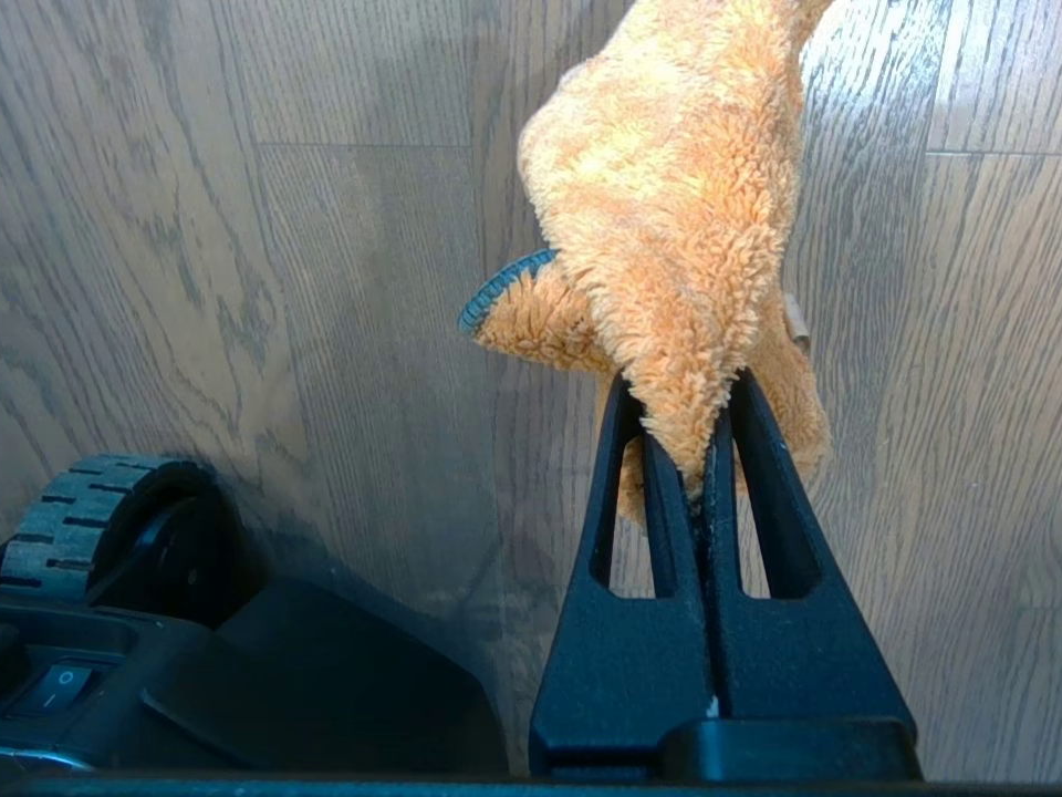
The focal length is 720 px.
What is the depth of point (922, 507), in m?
0.467
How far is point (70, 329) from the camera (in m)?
0.456
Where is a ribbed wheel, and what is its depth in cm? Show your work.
Pixel: (77, 527)
Endpoints: (58, 476), (123, 554)
Apparent size = √((123 − 58)² + (554 − 476)²) = 102 px
Real size ≈ 6.0 cm
Distance from the camera = focal length × real size ÷ apparent size = 720 × 6.0 ÷ 102 = 42.4 cm
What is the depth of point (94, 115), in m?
0.399
